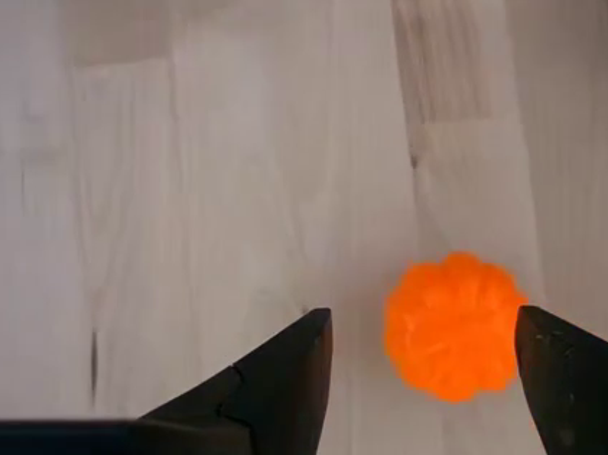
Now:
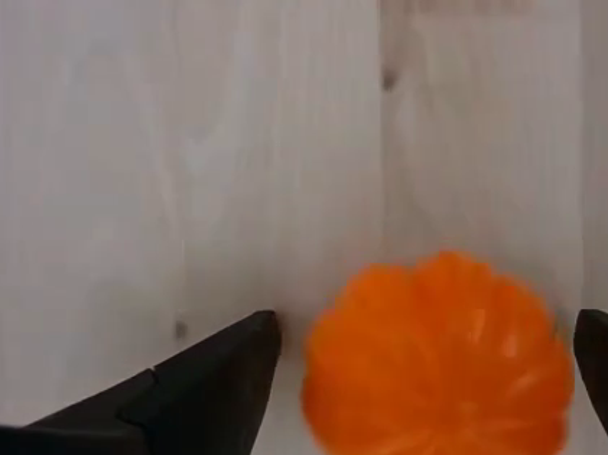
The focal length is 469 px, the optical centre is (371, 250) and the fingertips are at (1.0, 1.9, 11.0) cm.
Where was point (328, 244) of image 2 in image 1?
[386, 254]
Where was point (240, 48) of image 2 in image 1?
[328, 149]
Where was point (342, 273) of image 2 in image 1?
[396, 270]
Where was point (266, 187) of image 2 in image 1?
[347, 225]
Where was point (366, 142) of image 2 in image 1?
[404, 197]
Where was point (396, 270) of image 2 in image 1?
[429, 265]
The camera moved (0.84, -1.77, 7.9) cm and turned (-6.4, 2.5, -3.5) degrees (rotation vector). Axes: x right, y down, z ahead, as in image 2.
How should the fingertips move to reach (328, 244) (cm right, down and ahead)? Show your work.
In image 1: (386, 254)
Lens distortion: small
Corrected for the turn = (386, 254) rotated by (6.4, -2.5, 3.5) degrees = (367, 202)
Shift in y = 202 - 244 = -42 px
Pixels from centre = 202 - 250 = -48 px
Depth = (focal length * move down - pixels from centre * move ahead) / shift = (469 * (-1.77) - (-48) * 7.9) / (-42) = (-830.13 - (-379.2)) / (-42) = -450.93 / (-42) = 10.7 cm
Right of the camera = (x - centre x) * depth / focal length = (328 - 371) * 10.7 / 469 = -1.0 cm
Down from the camera = (y - centre y) * depth / focal length = (244 - 250) * 10.7 / 469 = -0.1 cm
Offset = (right, down, depth) - fingertips = (-1.0, -0.1, 10.7) - (1.0, 1.9, 11.0) = (-2.0, -2.0, -0.3) cm
Would the fingertips close on that exact spot? no
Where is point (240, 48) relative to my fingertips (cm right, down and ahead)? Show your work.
In image 1: (328, 149)
Lens distortion: small
Corrected for the turn = (328, 149) rotated by (6.4, -2.5, 3.5) degrees = (314, 89)
Shift in x = 314 - 240 = 74 px
Pixels from centre = 314 - 371 = -57 px
Depth = (focal length * move right - pixels from centre * move ahead) / shift = (469 * 0.84 - (-57) * 7.9) / 74 = (393.96 - (-450.3)) / 74 = 844.26 / 74 = 11.4 cm
Right of the camera = (x - centre x) * depth / focal length = (240 - 371) * 11.4 / 469 = -3.2 cm
Down from the camera = (y - centre y) * depth / focal length = (48 - 250) * 11.4 / 469 = -4.9 cm
Offset = (right, down, depth) - fingertips = (-3.2, -4.9, 11.4) - (1.0, 1.9, 11.0) = (-4.2, -6.8, 0.4) cm
Would the fingertips close on that exact spot? no
